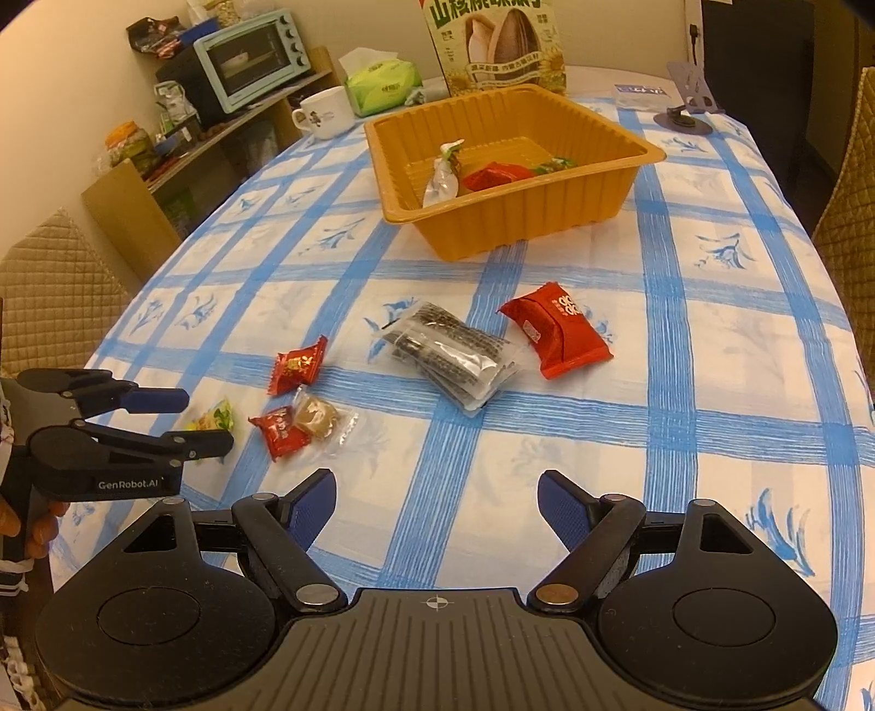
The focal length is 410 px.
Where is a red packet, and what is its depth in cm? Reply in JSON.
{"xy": [557, 329], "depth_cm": 21.7}
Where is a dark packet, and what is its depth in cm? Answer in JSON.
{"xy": [454, 353], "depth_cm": 22.6}
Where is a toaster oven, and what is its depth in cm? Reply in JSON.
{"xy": [249, 54], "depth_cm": 94.2}
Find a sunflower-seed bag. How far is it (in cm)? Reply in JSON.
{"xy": [495, 45], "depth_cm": 45.4}
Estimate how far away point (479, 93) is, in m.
0.41
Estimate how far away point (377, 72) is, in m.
0.62
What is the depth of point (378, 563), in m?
0.19
